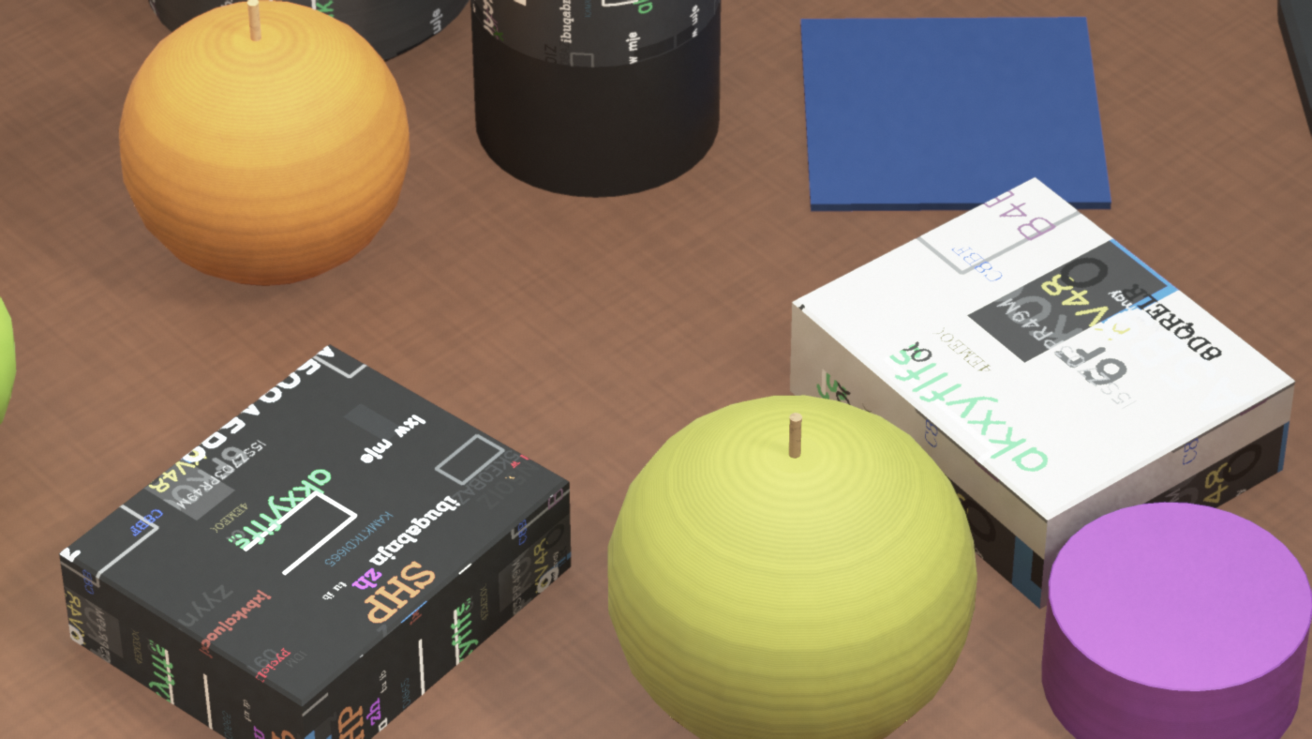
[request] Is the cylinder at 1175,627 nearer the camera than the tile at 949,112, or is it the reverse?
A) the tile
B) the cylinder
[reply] B
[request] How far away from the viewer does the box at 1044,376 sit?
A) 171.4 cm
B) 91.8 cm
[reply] B
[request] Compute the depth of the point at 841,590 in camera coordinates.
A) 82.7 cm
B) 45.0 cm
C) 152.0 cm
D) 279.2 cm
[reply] A
